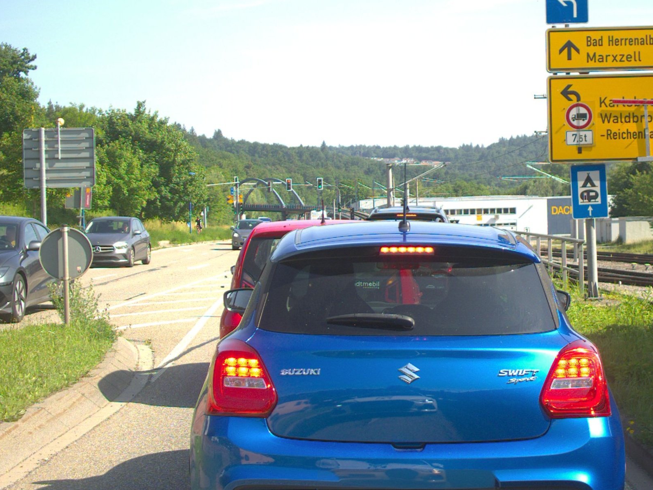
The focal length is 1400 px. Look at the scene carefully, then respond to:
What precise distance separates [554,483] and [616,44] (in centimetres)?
1465

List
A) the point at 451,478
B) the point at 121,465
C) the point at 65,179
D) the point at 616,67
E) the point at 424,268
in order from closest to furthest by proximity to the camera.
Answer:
1. the point at 451,478
2. the point at 424,268
3. the point at 121,465
4. the point at 616,67
5. the point at 65,179

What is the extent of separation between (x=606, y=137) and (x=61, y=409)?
11.0 m

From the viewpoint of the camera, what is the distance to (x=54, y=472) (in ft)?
27.6

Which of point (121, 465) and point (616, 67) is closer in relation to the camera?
point (121, 465)

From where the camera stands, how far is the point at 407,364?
17.3 ft

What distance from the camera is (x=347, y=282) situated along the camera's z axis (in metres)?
6.40

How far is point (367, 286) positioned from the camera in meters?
6.15

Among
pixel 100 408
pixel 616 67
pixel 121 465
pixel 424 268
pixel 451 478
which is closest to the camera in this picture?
pixel 451 478

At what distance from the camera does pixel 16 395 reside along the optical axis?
33.5 feet

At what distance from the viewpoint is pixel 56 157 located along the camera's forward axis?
6022cm

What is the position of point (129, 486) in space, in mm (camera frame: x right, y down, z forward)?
(-1126, 1370, 8019)

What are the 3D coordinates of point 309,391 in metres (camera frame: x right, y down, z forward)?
(-0.07, 0.55, 5.29)

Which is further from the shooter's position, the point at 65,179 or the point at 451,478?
the point at 65,179

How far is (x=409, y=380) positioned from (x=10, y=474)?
150 inches

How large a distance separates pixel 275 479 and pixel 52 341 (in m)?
8.85

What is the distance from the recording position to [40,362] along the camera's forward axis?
1218 cm

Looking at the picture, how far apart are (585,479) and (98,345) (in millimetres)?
8923

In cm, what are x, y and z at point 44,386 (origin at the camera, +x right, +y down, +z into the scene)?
(-220, 110, 1092)

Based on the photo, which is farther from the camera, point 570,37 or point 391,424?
point 570,37

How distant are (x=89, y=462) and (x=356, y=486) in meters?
3.86

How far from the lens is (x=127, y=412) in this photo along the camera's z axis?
35.8ft

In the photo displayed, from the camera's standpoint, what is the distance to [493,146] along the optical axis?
63.2 ft
